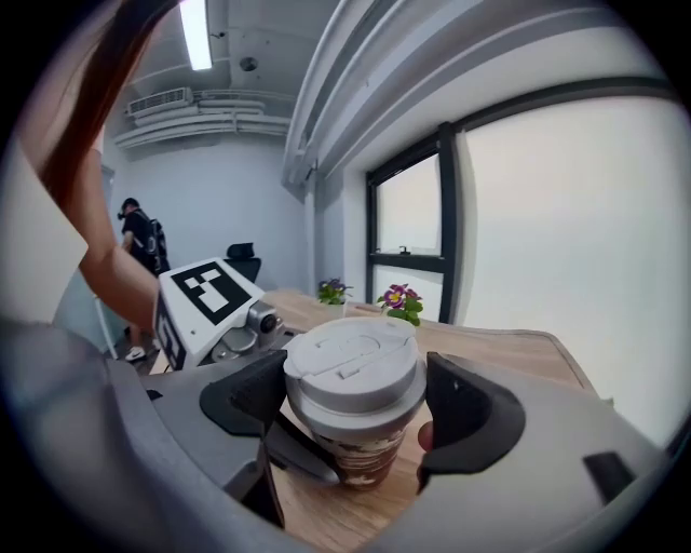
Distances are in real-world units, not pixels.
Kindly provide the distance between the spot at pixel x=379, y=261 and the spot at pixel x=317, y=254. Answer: 0.95 m
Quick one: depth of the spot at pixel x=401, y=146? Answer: 1.03 m
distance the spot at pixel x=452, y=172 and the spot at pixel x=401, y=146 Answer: 0.53 m
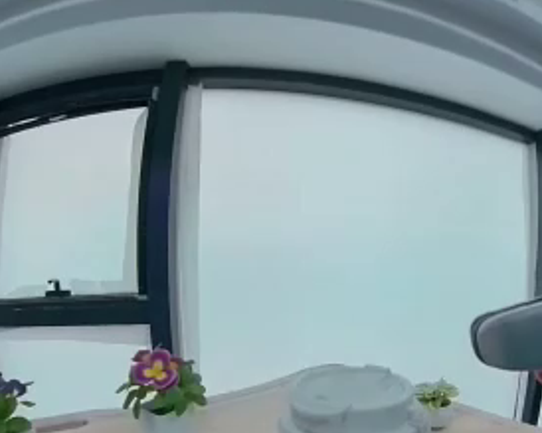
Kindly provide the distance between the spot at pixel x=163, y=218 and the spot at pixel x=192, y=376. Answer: 0.73 m
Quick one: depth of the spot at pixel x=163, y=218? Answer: 1.04 m
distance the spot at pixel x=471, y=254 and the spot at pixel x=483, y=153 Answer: 0.49 m
